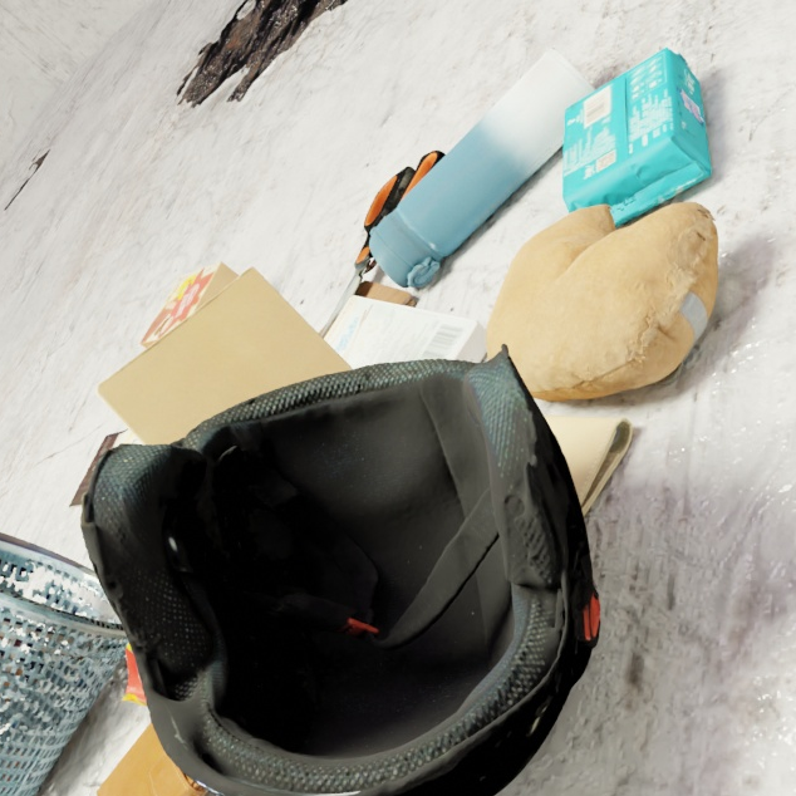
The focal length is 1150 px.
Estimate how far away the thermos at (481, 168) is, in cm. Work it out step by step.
Opposite edges: (579, 73), (384, 273)
True span parallel to the image plane ≈ 23.1 cm
Span in pixels = √((579 - 384)² + (273 - 73)²) = 279 px
Distance = focal length × true span / span in pixels = 1150 × 23.1 / 279 = 95.2 cm
